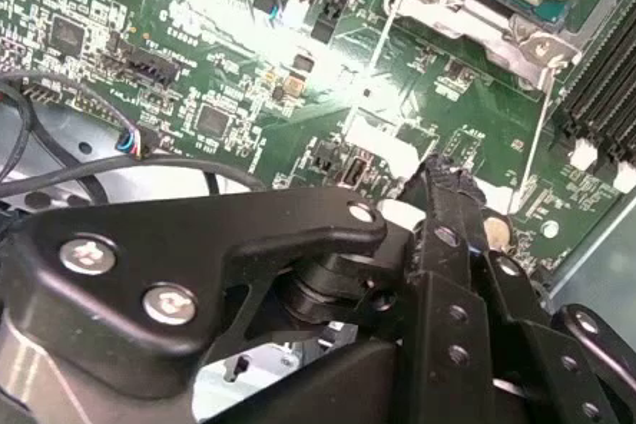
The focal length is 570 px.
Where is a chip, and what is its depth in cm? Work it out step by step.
Position in the image: (68, 36)
Opposite edges: (50, 33), (84, 40)
Span in pixels = √((84 − 50)² + (40 − 33)²) = 35 px
True span ≈ 1.2 cm
Distance = focal length × true span / span in pixels = 570 × 1.2 / 35 = 19.5 cm
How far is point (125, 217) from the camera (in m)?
0.079
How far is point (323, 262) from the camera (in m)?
0.107
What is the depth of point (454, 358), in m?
0.084
